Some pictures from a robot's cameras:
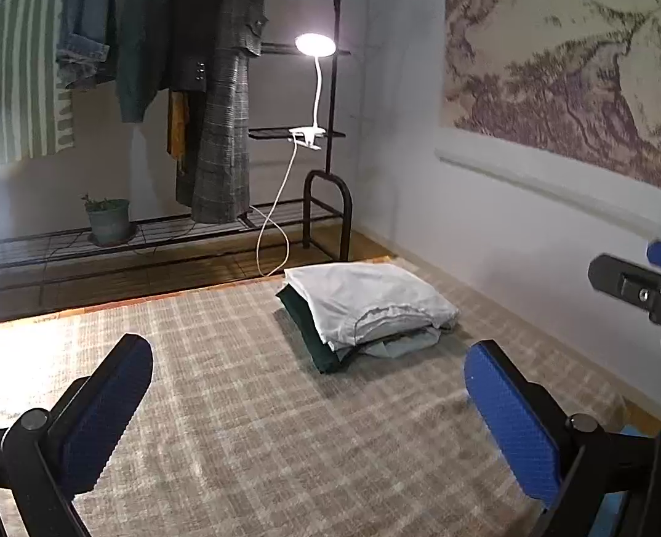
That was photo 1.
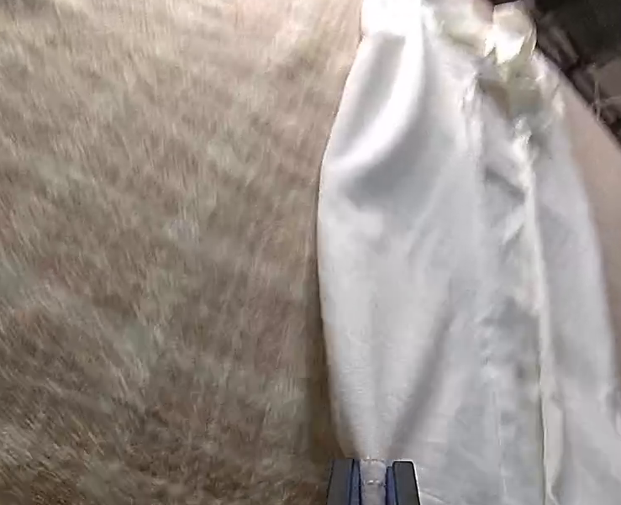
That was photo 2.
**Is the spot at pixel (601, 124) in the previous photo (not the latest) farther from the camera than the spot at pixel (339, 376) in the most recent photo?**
yes

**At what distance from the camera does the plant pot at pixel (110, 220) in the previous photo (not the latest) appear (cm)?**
104.9 cm

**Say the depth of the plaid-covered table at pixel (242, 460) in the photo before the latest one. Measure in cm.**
38.8 cm

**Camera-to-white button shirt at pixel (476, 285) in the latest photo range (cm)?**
23.0 cm

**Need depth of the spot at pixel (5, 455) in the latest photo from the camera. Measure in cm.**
10.4 cm

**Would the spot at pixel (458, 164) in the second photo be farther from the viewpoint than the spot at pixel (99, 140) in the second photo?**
yes

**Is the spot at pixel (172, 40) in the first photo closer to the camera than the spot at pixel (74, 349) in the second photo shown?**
no

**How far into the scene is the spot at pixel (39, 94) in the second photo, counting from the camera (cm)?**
16.0 cm

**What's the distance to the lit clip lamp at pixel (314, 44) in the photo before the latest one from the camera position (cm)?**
93.7 cm

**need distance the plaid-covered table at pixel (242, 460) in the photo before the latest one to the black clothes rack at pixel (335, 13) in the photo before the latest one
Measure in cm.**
140.8 cm

